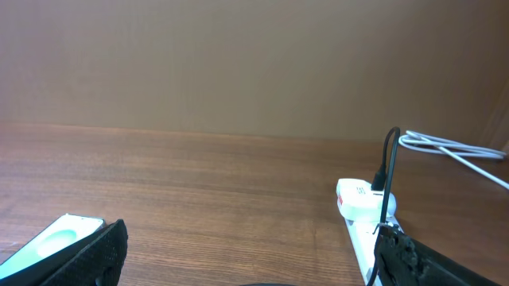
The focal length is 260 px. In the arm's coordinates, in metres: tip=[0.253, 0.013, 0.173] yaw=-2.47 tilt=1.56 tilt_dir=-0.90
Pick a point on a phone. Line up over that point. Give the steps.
Phone: at (71, 227)
Where the gripper would land: below the image
Gap right in the image ~ -0.232 m
Gap up in the image ~ 0.183 m
Image right, in the arm's axes = (cos(yaw), sin(yaw)) = (cos(-2.47), sin(-2.47)) = (-0.783, -0.622)
Image up, in the arm's axes = (-sin(yaw), cos(yaw)) = (0.622, -0.783)
Move = gap right * image right + gap up * image up = -0.232 * (-0.783, -0.622) + 0.183 * (0.622, -0.783) = (0.295, 0.001) m
New position = tip + move = (0.253, 0.013) + (0.295, 0.001) = (0.548, 0.014) m
Length of the move = sqrt(0.295**2 + 0.001**2) = 0.295 m
Lined up to begin with (within 0.02 m)? 0.295 >= 0.02, so no
